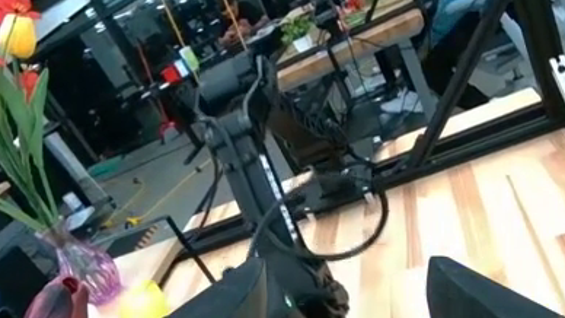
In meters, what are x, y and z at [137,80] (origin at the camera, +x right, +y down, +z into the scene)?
(-1.550, -0.828, 5.236)

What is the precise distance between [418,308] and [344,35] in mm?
1722

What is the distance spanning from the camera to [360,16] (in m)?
2.131

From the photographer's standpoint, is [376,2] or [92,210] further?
[92,210]

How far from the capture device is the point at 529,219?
554mm

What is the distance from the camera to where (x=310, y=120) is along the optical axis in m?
0.699

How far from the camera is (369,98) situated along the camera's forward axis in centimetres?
338.1

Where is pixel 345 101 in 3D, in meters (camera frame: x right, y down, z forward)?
(0.455, -0.404, 3.386)

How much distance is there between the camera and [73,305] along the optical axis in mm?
255

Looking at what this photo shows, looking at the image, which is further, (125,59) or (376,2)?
(125,59)

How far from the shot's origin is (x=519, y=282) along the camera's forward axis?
0.478 meters

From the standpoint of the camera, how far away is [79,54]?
17.279 feet

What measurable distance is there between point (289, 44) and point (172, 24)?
9.835 feet

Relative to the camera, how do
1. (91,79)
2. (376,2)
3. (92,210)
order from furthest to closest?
(91,79)
(92,210)
(376,2)

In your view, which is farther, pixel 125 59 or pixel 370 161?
pixel 125 59

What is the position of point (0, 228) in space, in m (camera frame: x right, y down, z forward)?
(-2.198, 0.546, 3.748)

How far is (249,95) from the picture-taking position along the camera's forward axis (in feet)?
1.588

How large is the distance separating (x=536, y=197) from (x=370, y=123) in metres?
2.453

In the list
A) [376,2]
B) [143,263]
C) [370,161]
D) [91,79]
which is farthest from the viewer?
[91,79]

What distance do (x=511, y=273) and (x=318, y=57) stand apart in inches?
65.00

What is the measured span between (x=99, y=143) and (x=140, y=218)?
173.6 centimetres

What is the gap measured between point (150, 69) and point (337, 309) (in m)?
5.093

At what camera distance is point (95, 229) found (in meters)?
4.521
